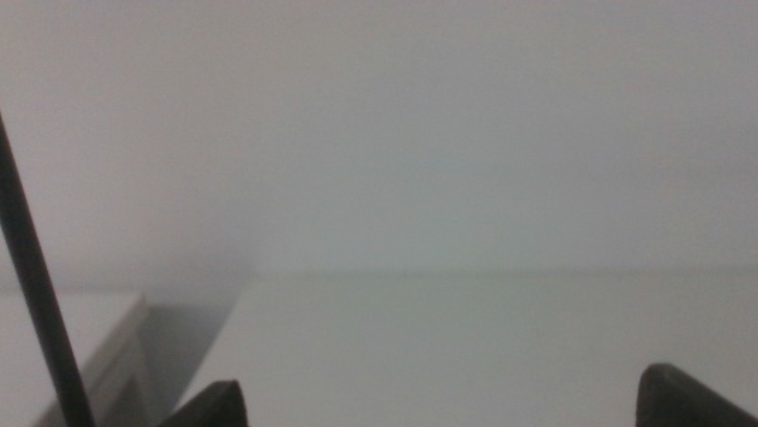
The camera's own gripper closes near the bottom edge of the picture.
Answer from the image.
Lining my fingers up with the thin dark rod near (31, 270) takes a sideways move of 0.260 metres to the left.
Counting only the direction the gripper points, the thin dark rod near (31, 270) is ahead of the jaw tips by 0.288 metres.
